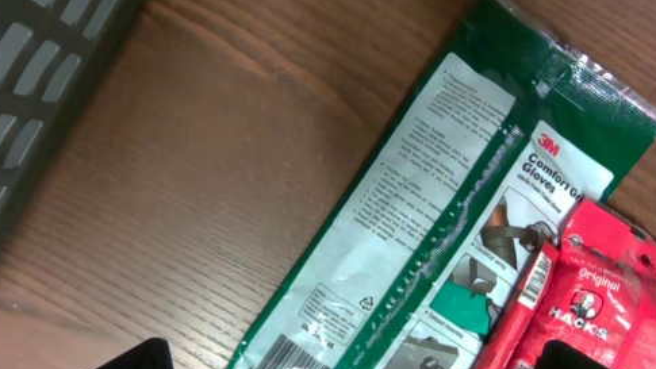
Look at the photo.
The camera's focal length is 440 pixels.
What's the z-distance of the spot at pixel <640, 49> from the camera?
Around 11.0 inches

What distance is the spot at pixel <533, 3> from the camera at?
Around 11.0 inches

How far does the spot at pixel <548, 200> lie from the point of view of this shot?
Around 10.0 inches

